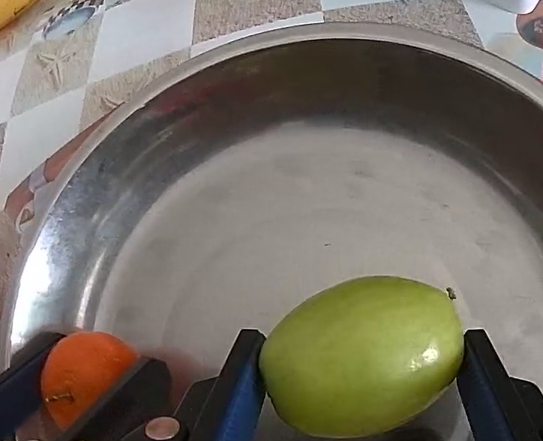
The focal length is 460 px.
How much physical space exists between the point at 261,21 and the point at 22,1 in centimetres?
21.4

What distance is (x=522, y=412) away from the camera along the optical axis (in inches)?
2.91

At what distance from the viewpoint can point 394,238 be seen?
0.152 meters

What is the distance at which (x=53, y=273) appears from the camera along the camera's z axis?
179 millimetres

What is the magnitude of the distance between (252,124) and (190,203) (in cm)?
3.9

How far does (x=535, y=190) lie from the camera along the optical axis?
0.413 feet

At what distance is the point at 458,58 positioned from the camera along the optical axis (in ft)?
0.427

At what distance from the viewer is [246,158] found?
0.179 m

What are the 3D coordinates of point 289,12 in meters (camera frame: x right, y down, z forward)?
(0.005, -0.099, 0.204)

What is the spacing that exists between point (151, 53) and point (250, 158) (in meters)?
0.094

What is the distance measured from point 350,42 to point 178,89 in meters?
0.067

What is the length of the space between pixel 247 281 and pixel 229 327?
0.70 inches

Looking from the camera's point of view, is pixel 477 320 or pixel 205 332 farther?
pixel 205 332

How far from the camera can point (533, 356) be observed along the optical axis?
0.119 meters

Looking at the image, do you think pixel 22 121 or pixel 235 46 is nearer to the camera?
pixel 235 46

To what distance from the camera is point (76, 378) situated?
135 millimetres

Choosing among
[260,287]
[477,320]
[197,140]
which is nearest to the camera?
[477,320]

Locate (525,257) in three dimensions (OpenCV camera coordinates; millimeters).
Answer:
(79, 12, 128)

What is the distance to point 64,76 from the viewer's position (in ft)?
0.796

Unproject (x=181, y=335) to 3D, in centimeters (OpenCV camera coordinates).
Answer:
(-3.4, 4.2, 16.5)

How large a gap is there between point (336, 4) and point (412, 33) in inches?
2.87

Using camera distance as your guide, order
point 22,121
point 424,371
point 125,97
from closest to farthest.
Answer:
point 424,371
point 125,97
point 22,121
